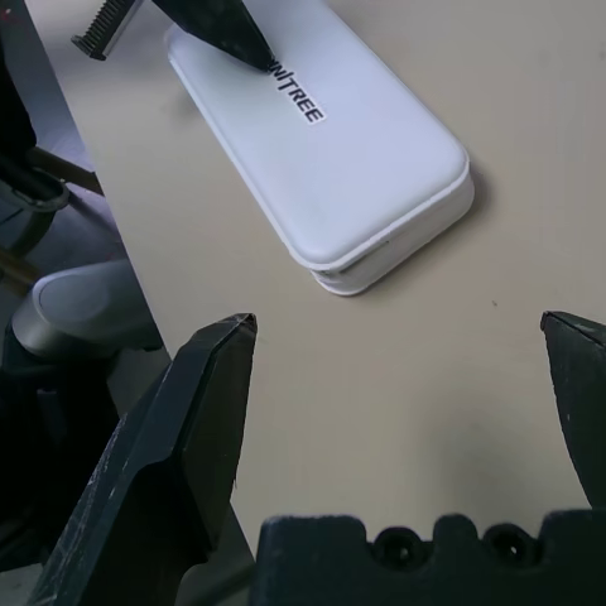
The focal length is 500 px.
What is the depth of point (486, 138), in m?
0.23
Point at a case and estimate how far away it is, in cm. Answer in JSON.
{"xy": [359, 164], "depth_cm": 22.1}
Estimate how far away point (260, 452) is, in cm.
21.5
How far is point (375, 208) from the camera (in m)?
0.21
